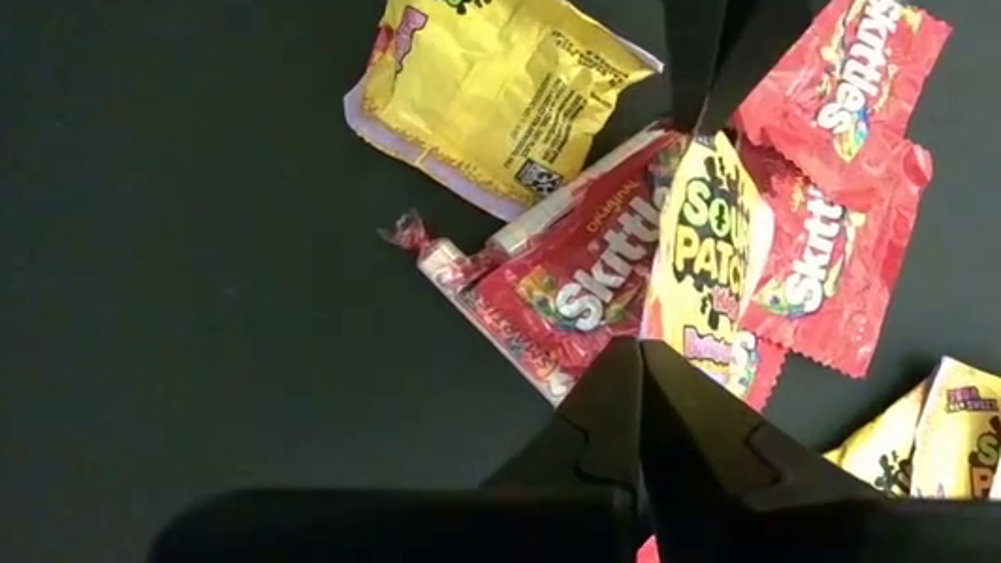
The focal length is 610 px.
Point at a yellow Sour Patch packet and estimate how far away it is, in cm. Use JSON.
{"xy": [973, 396], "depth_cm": 21.2}
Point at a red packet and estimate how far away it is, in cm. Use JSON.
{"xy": [828, 110], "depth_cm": 19.9}
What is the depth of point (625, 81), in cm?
18.1
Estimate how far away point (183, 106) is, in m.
0.168
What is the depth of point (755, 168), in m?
0.195
